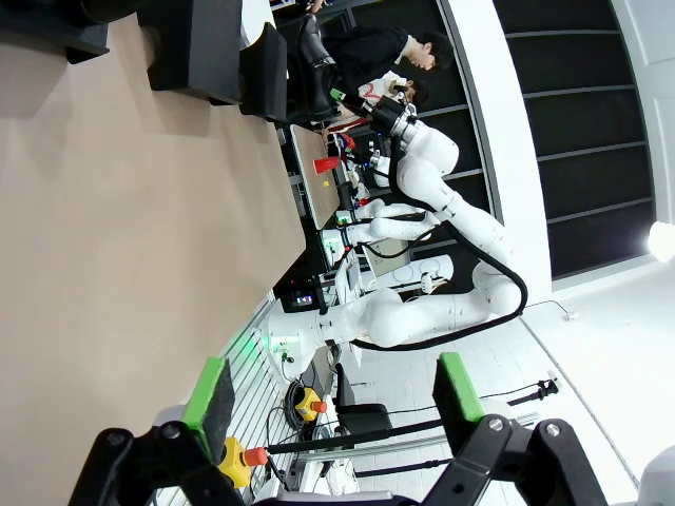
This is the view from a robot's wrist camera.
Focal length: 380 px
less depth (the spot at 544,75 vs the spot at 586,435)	The spot at 586,435.
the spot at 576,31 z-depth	3.42 m.
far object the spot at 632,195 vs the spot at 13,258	The spot at 632,195.
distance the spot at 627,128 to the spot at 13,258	5.45 m.
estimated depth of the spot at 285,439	1.00 m.
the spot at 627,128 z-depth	3.64 m.
